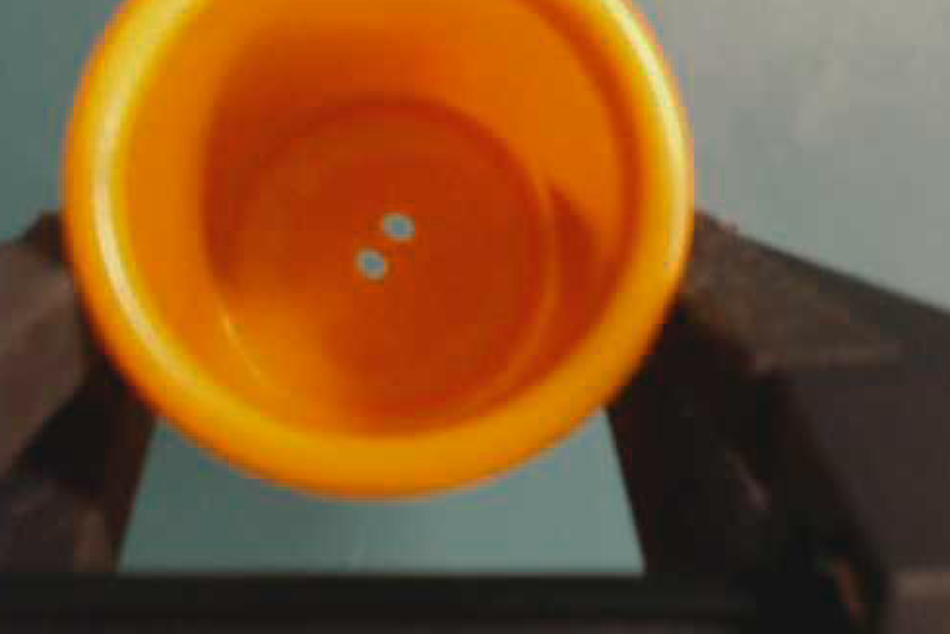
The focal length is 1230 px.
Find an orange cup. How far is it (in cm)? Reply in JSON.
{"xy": [379, 177], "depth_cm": 15.9}
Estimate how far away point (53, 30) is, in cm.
21.5
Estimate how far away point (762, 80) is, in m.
0.23
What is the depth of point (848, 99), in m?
0.23
